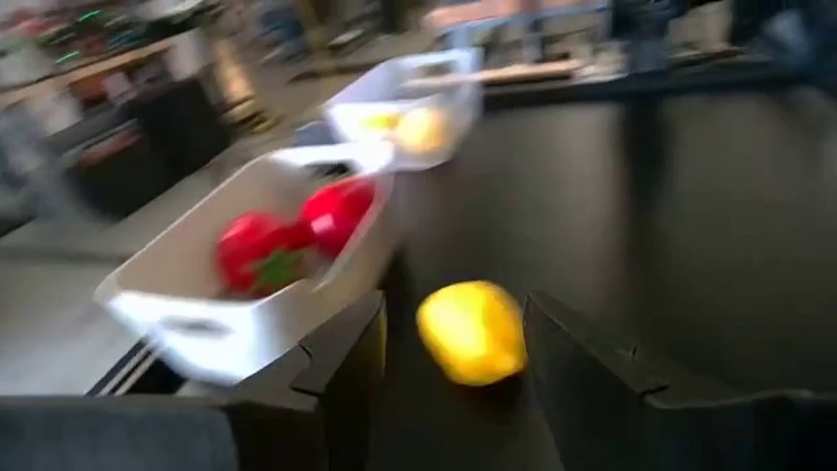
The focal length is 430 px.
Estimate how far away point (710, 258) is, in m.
0.28
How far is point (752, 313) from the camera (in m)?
0.24
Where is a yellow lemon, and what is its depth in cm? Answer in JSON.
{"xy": [468, 313], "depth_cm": 22.7}
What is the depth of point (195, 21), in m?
3.49
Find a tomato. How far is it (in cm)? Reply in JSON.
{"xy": [263, 242], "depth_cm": 31.0}
